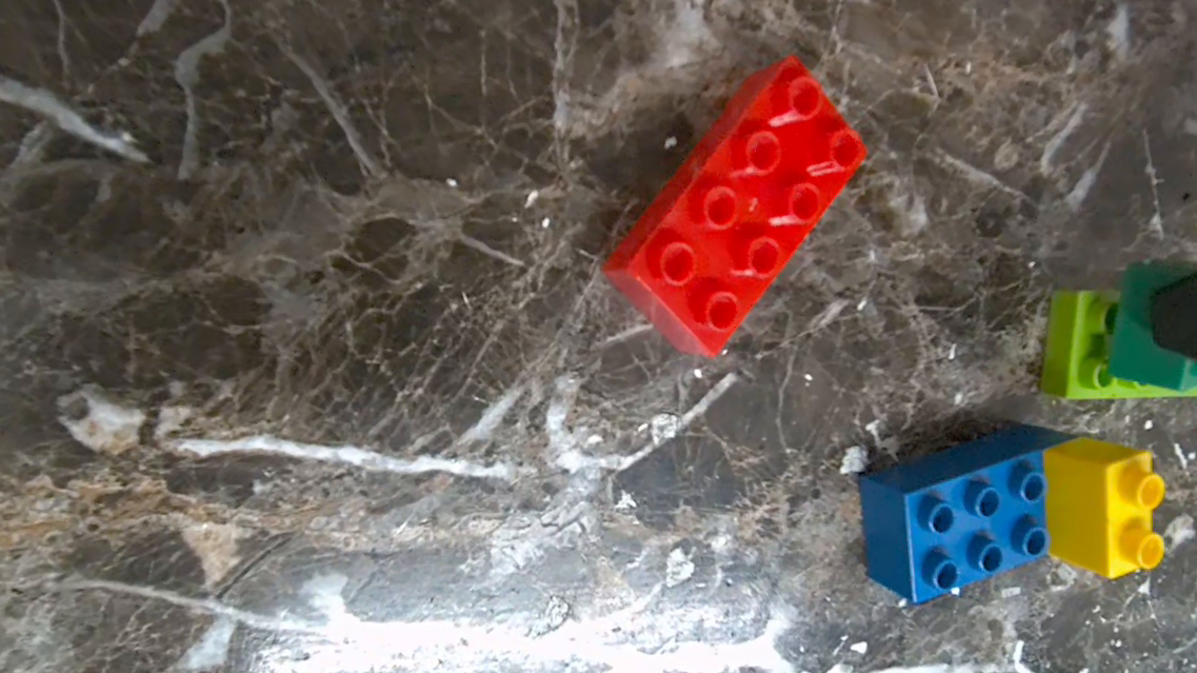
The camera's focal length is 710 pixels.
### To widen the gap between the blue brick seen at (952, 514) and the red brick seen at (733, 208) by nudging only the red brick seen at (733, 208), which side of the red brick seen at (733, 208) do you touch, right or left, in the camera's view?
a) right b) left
a)

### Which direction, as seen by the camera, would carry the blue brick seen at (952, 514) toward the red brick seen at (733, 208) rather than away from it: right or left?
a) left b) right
a)

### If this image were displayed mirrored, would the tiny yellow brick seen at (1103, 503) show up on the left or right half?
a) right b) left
b)

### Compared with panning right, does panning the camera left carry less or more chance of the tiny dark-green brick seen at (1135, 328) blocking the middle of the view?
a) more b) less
b)

